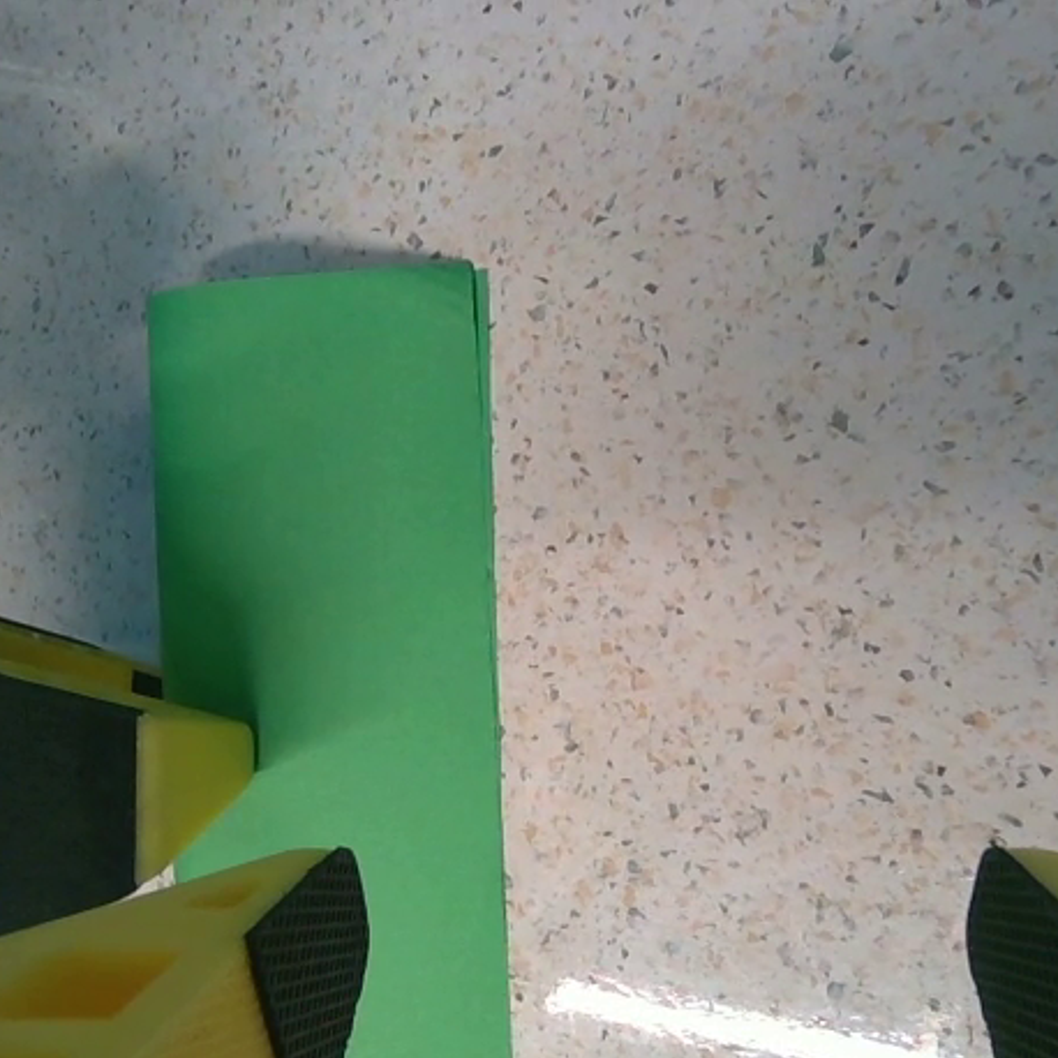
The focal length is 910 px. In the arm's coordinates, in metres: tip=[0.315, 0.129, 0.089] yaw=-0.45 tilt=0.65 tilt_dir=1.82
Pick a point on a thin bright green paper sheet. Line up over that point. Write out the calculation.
Thin bright green paper sheet: at (317, 400)
Spot straight below the gripper: (861, 755)
Offset right in the picture ≈ -0.134 m
Offset up in the picture ≈ 0.079 m
Picture right, in the arm's axes = (cos(yaw), sin(yaw)) = (cos(-0.45), sin(-0.45)) = (0.900, -0.435)
Picture up, in the arm's axes = (-sin(yaw), cos(yaw)) = (0.435, 0.900)
Move = offset right × picture right + offset up × picture up = -0.134 × (0.900, -0.435) + 0.079 × (0.435, 0.900) = (-0.086, 0.129) m
Target = tip + move = (0.315, 0.129) + (-0.086, 0.129) = (0.229, 0.258) m
Distance to move = √((-0.086)² + 0.129²) = 0.155 m
Lined up already (within 0.02 m)? 0.155 ≥ 0.02, so no
